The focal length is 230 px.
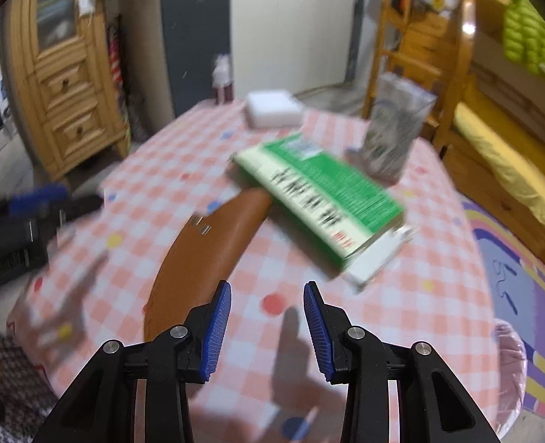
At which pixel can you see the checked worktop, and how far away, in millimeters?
(433,261), 161 millimeters

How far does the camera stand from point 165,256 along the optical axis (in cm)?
15.7

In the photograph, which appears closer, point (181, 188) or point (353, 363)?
point (353, 363)

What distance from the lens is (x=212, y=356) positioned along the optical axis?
0.072 m

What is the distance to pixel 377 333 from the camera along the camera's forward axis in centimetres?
12.3

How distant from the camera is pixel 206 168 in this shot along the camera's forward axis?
235mm

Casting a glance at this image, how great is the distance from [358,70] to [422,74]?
4.383 ft

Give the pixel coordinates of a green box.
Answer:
(324, 197)

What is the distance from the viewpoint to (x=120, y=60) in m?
0.843

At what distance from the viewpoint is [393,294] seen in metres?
0.142

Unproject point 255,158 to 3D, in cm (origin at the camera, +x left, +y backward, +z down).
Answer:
(1.5, -19.9, -5.6)

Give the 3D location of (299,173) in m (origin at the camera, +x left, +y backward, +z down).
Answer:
(-0.021, -0.184, -0.038)

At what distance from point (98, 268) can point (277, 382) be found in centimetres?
15.6

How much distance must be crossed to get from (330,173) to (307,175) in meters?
0.021

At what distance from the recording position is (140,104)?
103.1 centimetres

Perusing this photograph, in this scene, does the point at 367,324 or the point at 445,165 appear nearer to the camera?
the point at 367,324

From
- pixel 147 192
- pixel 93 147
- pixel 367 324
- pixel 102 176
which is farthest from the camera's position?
pixel 102 176

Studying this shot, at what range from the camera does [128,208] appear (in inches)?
7.52

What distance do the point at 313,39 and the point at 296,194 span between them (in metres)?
1.823
